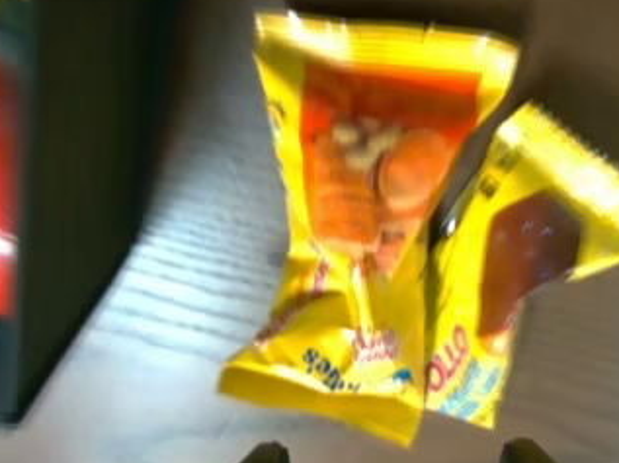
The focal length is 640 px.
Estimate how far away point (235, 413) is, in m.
0.24
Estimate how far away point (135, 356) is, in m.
0.22
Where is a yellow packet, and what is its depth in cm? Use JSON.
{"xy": [381, 90], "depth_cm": 15.9}
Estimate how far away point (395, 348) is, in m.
0.18
